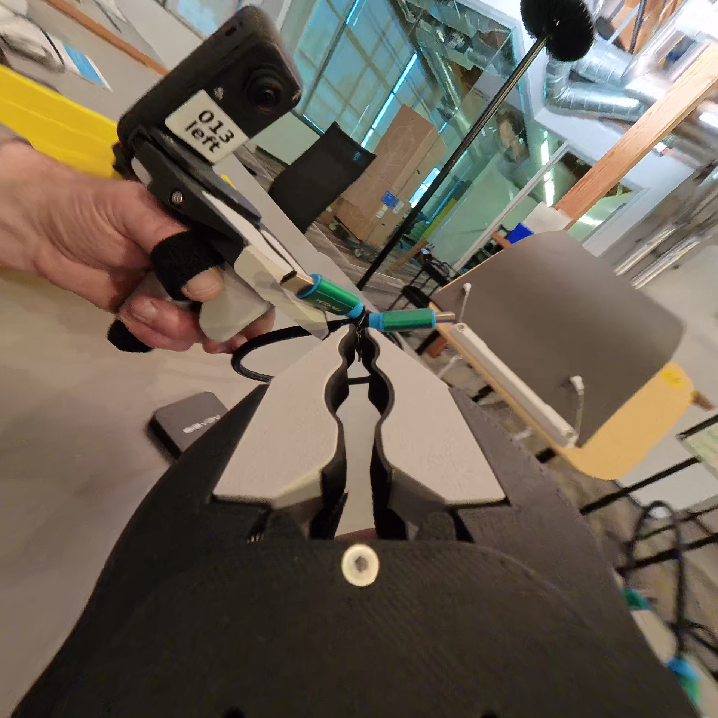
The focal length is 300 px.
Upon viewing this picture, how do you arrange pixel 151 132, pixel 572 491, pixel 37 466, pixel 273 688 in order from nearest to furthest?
1. pixel 273 688
2. pixel 151 132
3. pixel 37 466
4. pixel 572 491

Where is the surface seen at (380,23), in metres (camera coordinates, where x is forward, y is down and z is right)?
(4.503, -5.011, 0.316)

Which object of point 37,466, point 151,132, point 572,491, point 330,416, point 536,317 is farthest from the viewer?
point 572,491

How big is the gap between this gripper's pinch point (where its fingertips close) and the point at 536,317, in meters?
0.415

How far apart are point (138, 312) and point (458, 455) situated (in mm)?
189

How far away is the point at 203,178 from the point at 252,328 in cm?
8.4

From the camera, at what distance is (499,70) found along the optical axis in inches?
107.08

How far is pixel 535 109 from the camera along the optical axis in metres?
3.356

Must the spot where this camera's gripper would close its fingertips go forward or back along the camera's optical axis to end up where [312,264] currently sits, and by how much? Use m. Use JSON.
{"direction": "forward", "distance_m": 0.627}

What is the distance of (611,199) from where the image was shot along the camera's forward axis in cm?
330.5

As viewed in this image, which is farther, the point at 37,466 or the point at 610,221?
the point at 610,221

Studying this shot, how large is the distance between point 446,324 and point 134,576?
1.459 ft

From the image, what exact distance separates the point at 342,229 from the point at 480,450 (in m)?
4.500

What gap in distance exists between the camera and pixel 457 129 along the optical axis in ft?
10.347

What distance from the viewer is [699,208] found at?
9.134 ft

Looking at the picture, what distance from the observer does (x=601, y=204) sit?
336.7 centimetres

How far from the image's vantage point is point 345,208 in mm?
3974

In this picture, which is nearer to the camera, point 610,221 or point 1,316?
point 1,316

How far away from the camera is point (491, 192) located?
177.51 inches

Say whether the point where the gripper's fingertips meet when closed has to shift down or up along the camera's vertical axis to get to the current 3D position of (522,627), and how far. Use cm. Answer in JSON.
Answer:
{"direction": "down", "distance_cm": 5.3}

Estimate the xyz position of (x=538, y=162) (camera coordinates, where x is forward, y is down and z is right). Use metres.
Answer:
(4.165, -2.723, 2.479)

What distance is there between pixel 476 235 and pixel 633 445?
4.684 meters

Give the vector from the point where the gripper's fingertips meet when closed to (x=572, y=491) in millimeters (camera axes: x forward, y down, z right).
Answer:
(2598, 1228, 1951)

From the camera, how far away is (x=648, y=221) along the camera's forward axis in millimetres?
3367

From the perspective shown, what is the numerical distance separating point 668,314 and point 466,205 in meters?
4.947

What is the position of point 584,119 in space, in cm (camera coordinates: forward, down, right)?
(318.4, -252.8, 238.2)

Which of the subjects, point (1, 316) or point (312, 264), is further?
point (312, 264)
